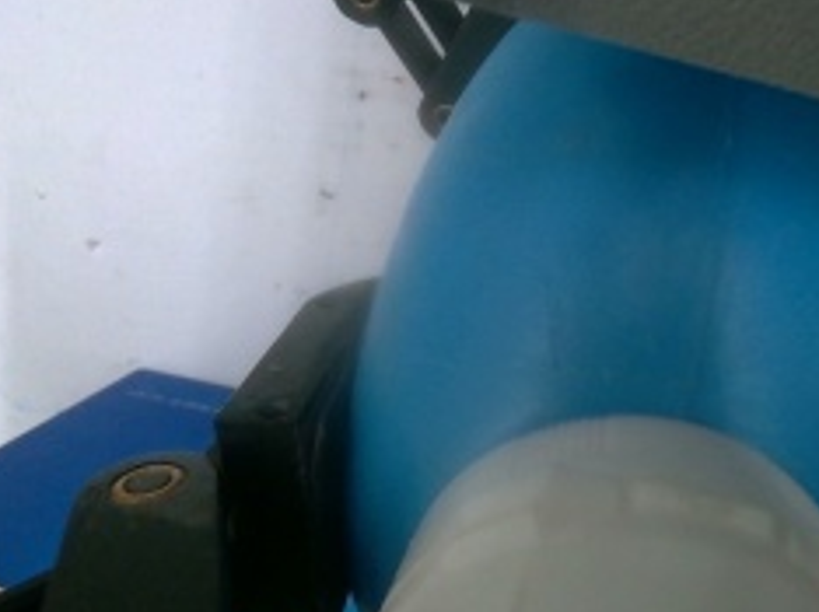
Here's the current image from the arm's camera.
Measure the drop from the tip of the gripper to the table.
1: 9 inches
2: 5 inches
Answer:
1
